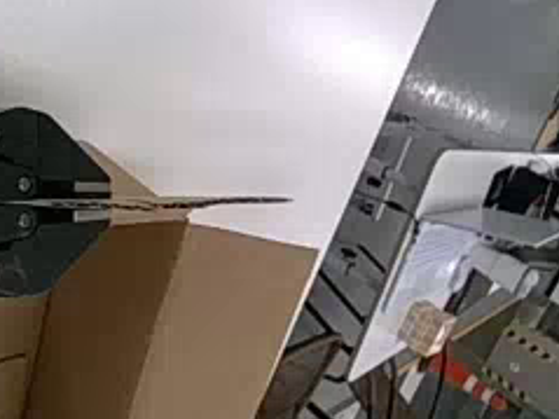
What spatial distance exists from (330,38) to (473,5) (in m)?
2.221

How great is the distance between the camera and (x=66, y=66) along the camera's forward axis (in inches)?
11.54

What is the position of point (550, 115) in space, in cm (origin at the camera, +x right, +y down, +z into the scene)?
(221.8, -76.6, 396.4)

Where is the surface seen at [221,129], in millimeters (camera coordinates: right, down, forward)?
(-44, -62, 395)

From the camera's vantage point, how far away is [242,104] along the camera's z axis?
1.303 ft

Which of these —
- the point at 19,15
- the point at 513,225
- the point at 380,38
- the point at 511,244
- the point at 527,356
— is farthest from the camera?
the point at 527,356

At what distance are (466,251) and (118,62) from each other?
1.277 m

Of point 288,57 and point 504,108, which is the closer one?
point 288,57

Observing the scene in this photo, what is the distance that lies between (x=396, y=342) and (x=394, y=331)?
88 millimetres

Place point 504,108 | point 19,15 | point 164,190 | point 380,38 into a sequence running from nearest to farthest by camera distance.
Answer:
point 19,15
point 164,190
point 380,38
point 504,108

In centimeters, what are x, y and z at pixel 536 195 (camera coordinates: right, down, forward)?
(72.2, -3.9, 136.8)

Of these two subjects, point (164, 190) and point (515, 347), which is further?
point (515, 347)

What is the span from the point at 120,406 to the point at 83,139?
0.160 meters

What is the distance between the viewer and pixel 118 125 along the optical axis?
333 millimetres

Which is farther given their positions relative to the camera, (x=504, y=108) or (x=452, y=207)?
(x=504, y=108)

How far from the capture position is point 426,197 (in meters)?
1.036

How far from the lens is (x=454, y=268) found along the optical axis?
4.491 feet

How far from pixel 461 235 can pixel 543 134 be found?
3355 millimetres

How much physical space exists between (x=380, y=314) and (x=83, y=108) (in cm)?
95.1

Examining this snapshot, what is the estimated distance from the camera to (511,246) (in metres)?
1.479

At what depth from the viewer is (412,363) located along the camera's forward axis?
455.2 cm

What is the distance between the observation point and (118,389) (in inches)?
10.93

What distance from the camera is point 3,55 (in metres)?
0.269
